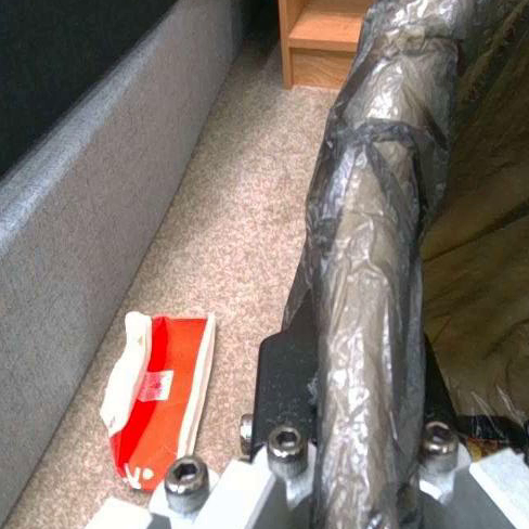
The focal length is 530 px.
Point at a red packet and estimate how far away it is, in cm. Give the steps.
Position in the image: (152, 407)
Edges: (106, 386), (201, 408)
Size in pixels = sqrt((201 - 106)^2 + (408 - 386)^2) = 98 px
Real size ≈ 10.1 cm
Depth = focal length * real size / size in pixels = 530 * 10.1 / 98 = 54.6 cm
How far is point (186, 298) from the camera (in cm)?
63.8
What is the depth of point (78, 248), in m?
0.56
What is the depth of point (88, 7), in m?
0.54
